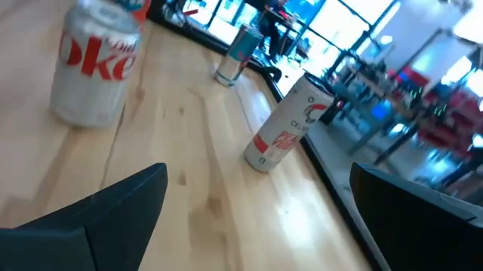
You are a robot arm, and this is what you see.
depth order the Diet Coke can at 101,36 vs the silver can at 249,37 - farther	The silver can.
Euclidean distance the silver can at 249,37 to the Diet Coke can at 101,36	36 centimetres.
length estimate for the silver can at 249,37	14 centimetres.
